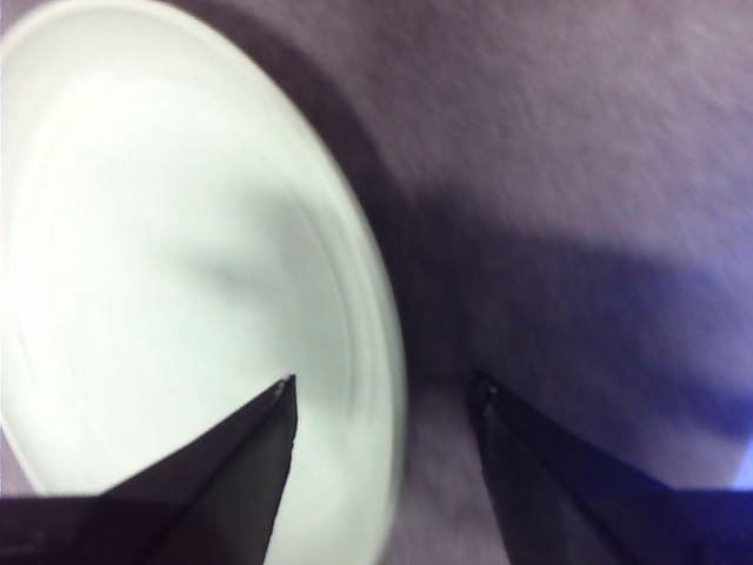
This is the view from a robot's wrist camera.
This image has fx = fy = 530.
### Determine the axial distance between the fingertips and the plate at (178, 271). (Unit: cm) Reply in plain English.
In the gripper's forward direction, the gap from the tips to the plate at (178, 271) measures 5.0cm.

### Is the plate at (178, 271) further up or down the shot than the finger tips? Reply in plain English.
In the shot, the plate at (178, 271) appears further up.

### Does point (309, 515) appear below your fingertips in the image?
Yes.

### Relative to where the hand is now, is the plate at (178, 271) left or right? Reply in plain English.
For alignment with the plate at (178, 271), the direction of travel is left.

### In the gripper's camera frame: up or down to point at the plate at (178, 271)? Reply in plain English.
For the fingers to point right at the plate at (178, 271), the wrist-cam view says move up.

